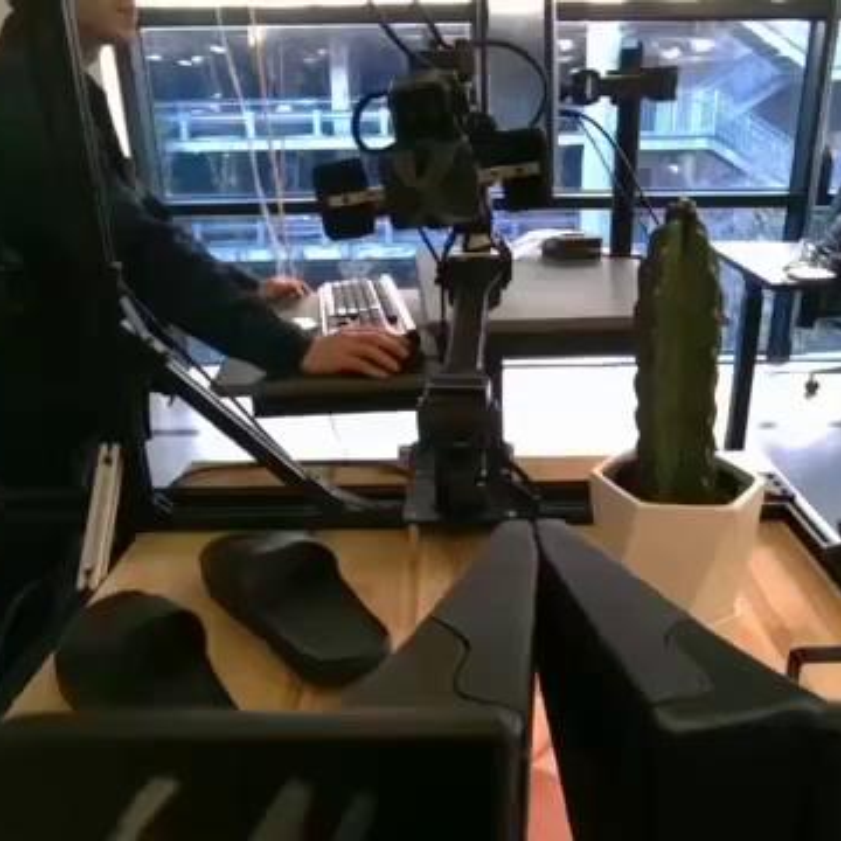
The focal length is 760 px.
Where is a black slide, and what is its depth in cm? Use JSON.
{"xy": [274, 580], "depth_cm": 69.2}
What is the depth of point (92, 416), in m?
0.82
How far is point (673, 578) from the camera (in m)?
0.63
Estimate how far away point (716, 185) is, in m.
3.94
